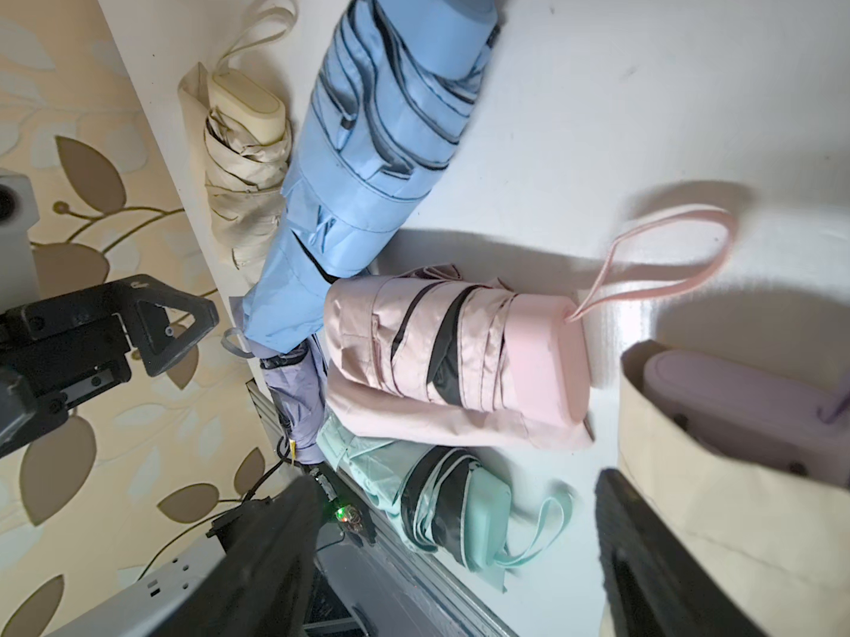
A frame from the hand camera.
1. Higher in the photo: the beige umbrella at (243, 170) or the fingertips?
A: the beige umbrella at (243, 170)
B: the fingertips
A
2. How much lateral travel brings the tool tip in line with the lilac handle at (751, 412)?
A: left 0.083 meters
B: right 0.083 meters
B
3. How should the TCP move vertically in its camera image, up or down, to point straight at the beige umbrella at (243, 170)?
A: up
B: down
A
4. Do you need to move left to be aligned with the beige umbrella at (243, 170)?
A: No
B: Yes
B
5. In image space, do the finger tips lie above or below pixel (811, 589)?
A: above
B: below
A
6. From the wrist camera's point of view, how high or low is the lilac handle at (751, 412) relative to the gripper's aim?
Up 0.006 meters.
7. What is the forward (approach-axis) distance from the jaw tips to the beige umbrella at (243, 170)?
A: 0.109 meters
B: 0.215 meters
B
